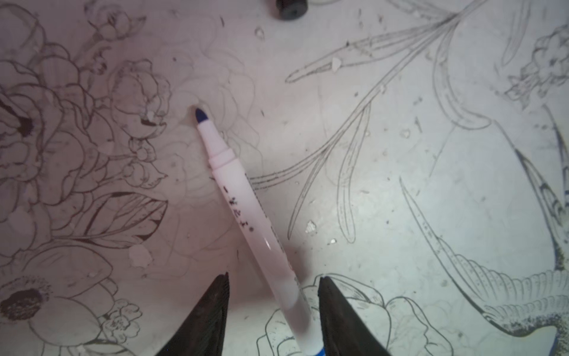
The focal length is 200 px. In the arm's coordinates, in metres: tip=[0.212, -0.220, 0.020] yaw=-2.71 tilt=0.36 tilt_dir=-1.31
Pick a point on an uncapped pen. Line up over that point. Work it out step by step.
Uncapped pen: pixel (246, 216)
Where the gripper would land: (274, 281)
Offset right in the image ~ -0.014 m
Offset up in the image ~ 0.032 m
Image right, in the arm's axes = (cos(yaw), sin(yaw)) = (cos(-2.71), sin(-2.71)) = (-0.908, -0.418)
Image up, in the arm's axes = (-sin(yaw), cos(yaw)) = (0.418, -0.908)
Move = offset right * image right + offset up * image up = -0.014 * (-0.908, -0.418) + 0.032 * (0.418, -0.908) = (0.026, -0.023) m
New position = tip + move = (0.212, -0.220) + (0.026, -0.023) = (0.238, -0.243) m
Length of the move = sqrt(0.026**2 + (-0.023)**2) = 0.035 m
Lined up already (within 0.02 m)? 0.035 >= 0.02, so no
